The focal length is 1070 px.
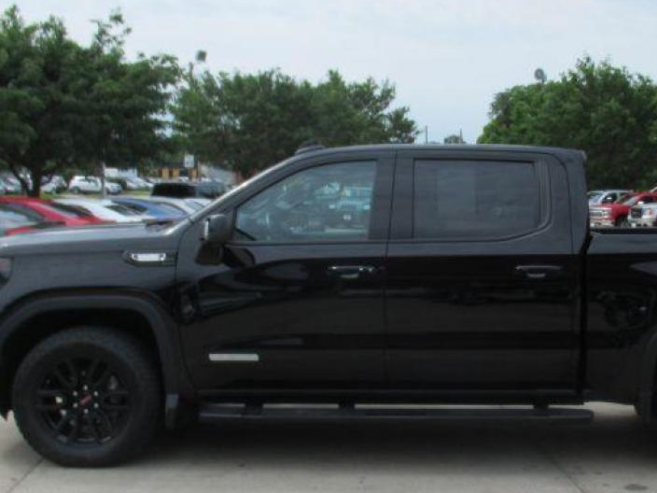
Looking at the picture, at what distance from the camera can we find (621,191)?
4460 cm

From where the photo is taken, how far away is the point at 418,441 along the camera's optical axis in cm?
709

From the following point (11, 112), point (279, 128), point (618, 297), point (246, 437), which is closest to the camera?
point (618, 297)

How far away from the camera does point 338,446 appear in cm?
700

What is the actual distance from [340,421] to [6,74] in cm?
2471

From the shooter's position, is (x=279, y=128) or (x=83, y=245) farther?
(x=279, y=128)

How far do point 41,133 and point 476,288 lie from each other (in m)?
25.8

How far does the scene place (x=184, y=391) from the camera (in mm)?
6394

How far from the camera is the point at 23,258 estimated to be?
21.5 ft

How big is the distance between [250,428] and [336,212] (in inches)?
77.5

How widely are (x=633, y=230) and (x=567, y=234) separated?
1.49 feet

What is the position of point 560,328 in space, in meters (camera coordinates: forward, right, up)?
(6.07, 1.33, -0.47)

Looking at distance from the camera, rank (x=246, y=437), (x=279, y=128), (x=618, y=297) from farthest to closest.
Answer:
(x=279, y=128)
(x=246, y=437)
(x=618, y=297)

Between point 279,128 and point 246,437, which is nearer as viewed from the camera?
point 246,437

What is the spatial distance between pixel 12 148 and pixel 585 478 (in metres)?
24.6

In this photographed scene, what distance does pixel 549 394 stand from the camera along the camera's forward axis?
20.3 feet

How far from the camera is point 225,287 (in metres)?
6.31

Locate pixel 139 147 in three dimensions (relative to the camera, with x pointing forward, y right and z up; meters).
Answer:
(31.79, -5.35, 2.83)

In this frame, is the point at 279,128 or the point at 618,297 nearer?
the point at 618,297

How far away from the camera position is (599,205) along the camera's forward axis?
39618 mm

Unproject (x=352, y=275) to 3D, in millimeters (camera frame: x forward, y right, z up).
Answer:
(6189, 138, -169)

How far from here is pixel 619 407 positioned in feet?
26.8

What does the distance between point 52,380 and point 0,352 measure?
0.34 m
